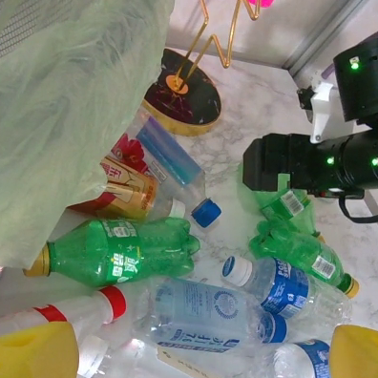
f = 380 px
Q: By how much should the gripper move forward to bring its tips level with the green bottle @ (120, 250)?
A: 20.2 centimeters
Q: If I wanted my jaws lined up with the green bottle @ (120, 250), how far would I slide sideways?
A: 7.3 centimeters left
